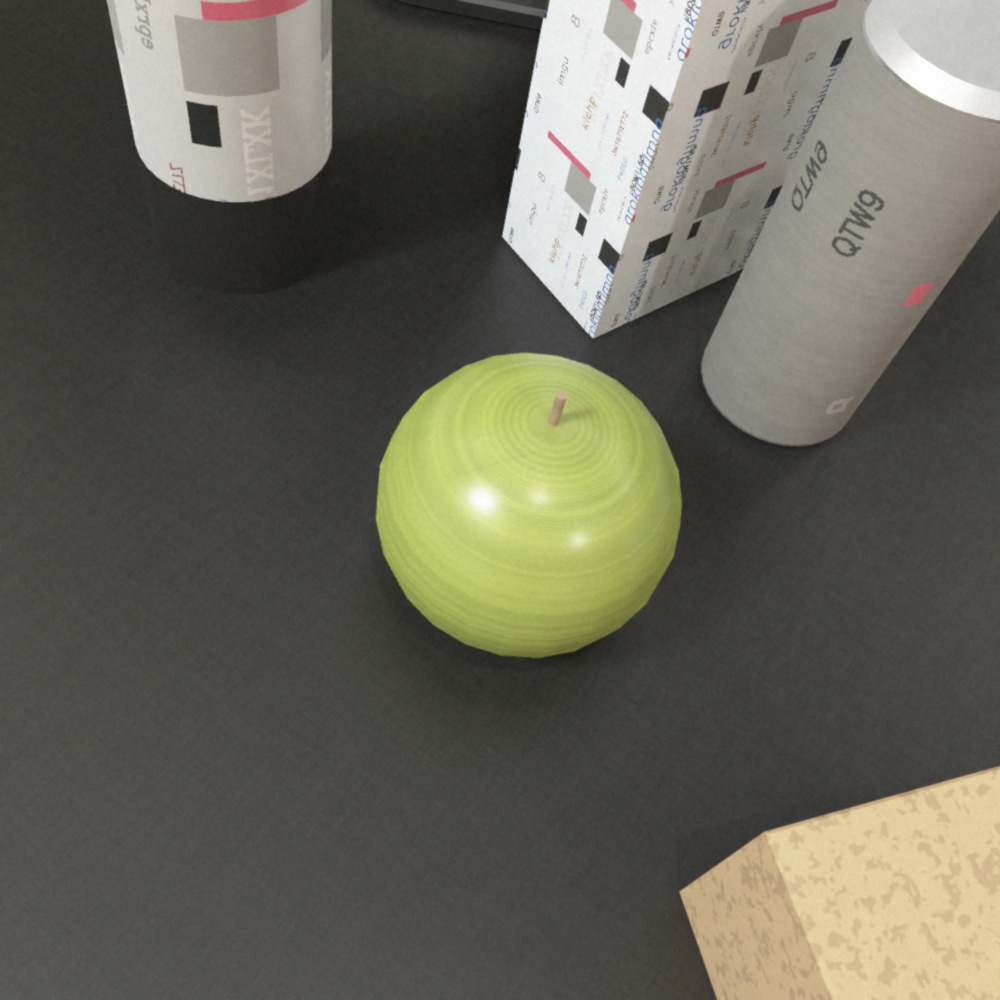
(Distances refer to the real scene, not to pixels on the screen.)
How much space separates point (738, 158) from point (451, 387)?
0.433ft

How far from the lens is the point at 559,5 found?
0.943 feet

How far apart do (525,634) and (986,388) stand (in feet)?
0.720

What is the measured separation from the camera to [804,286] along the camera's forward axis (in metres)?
0.279

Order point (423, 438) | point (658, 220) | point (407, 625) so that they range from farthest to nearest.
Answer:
point (658, 220), point (407, 625), point (423, 438)

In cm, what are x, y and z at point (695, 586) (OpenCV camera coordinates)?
(5.8, 2.6, 30.2)

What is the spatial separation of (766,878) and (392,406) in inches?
7.10

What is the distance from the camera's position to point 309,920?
0.782 ft

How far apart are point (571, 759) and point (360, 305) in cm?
16.7

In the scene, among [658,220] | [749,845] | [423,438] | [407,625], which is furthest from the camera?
[658,220]

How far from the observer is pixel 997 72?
0.745ft

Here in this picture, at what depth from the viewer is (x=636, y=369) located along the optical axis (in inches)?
13.53

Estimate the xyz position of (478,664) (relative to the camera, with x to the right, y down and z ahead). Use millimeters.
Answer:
(-6, 45, 279)

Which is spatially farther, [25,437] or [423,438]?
[25,437]

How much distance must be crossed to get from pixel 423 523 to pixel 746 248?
0.193 metres

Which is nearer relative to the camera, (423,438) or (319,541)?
(423,438)

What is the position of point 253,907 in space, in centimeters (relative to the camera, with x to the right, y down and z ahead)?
(-5.8, 9.6, 23.8)

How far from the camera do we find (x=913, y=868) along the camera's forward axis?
0.203 metres

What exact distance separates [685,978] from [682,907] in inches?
0.63

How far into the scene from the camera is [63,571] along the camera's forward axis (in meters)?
0.276

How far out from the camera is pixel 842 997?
0.188m

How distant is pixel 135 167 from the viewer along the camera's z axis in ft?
1.186
